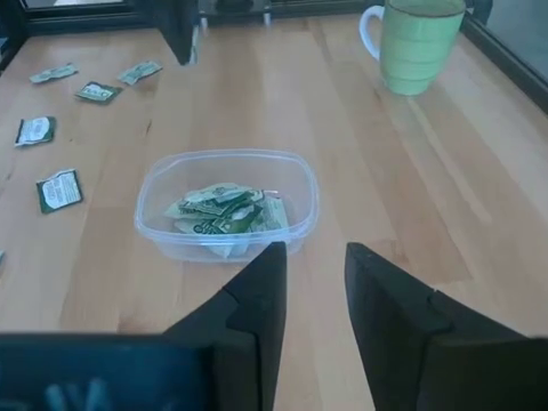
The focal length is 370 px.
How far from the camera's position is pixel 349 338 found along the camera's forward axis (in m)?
0.266

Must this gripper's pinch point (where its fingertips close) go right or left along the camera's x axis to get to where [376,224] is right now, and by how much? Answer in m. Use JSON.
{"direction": "right", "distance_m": 0.081}

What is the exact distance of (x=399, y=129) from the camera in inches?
16.85

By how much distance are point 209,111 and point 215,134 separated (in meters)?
0.049

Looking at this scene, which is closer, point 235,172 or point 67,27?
point 235,172

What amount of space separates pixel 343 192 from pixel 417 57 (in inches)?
7.77

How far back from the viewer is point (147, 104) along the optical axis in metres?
0.475

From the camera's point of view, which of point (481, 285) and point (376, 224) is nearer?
point (481, 285)

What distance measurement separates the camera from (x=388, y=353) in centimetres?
7.4

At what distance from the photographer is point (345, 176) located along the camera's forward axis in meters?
0.378

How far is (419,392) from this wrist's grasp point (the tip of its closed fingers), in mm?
51

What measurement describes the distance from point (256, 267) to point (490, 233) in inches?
12.18

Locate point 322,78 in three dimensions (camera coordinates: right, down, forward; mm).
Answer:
(67, -175, 508)

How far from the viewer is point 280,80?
0.506 meters

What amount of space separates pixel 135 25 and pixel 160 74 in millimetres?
178

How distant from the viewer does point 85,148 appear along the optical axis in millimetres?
418

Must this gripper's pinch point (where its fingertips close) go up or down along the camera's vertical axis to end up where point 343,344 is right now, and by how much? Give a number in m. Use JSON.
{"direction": "down", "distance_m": 0.081}

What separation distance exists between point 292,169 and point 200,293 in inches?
5.28

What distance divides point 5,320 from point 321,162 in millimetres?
307

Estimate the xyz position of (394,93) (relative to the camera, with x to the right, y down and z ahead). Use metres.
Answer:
(0.157, -0.147, 0.479)

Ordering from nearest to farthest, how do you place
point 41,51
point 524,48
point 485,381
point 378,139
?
point 485,381 < point 378,139 < point 41,51 < point 524,48

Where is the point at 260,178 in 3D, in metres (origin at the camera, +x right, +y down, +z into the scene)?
(-0.012, -0.025, 0.352)

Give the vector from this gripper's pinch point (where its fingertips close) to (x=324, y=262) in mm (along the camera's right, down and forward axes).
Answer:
(30, 29, 201)

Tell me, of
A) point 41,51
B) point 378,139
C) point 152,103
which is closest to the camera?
point 378,139

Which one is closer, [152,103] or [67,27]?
[152,103]

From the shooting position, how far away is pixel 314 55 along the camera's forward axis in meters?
0.550

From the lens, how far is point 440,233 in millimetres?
327
